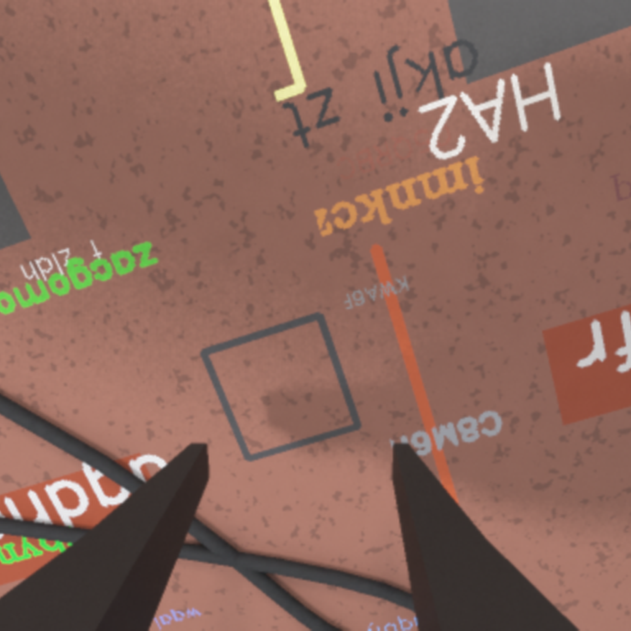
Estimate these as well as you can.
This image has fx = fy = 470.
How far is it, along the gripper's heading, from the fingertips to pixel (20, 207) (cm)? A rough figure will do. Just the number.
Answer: 3
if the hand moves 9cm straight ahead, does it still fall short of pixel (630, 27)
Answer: no
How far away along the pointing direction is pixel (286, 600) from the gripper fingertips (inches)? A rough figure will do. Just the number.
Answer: 1
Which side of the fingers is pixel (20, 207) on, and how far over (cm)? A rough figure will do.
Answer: left: 9
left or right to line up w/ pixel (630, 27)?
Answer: right
